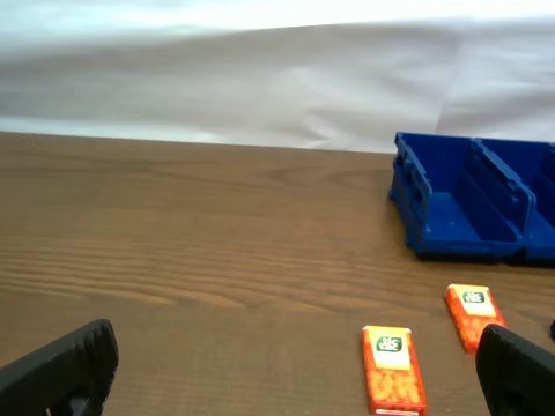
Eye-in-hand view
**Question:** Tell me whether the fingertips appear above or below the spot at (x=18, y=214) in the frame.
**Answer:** Below

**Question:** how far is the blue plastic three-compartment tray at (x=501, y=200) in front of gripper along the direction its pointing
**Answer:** 29.4 cm

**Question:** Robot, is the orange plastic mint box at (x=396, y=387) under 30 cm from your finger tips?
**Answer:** Yes

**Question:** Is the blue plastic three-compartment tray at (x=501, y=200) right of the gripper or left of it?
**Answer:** Right

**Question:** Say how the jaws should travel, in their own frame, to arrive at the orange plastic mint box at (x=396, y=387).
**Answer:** Right by 6.6 cm, down by 15.0 cm, forward by 10.8 cm

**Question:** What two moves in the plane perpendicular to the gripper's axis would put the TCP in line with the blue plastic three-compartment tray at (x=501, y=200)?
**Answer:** Right by 20.2 cm, down by 9.1 cm

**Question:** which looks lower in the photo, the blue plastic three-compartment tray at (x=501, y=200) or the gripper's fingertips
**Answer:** The gripper's fingertips

